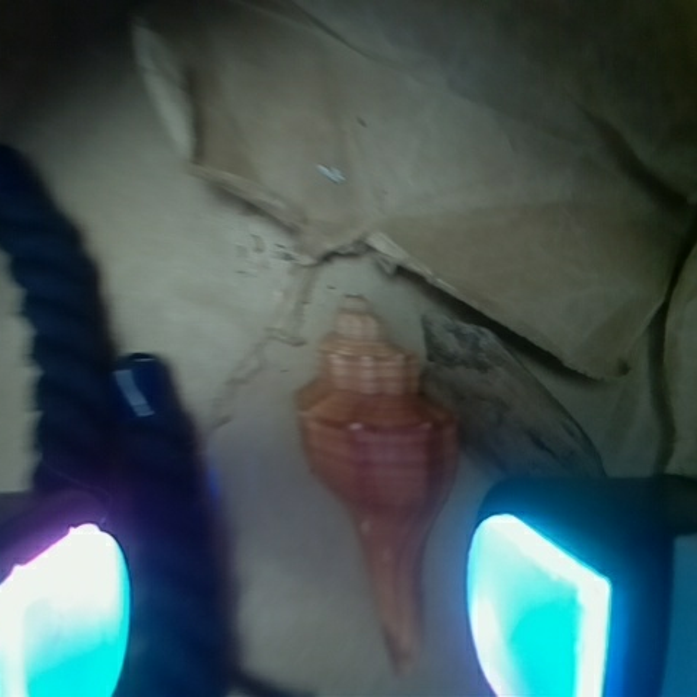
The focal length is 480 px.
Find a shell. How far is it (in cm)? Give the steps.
Location: (379, 442)
Edge pixels: (339, 499), (457, 449)
Size in pixels = sqrt((457 - 339)^2 + (499 - 449)^2) = 128 px
Actual size ≈ 2.6 cm
Depth = focal length * actual size / size in pixels = 480 * 2.6 / 128 = 9.8 cm
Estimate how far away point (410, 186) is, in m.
0.117
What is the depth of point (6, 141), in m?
0.112
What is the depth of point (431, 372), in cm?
11.3
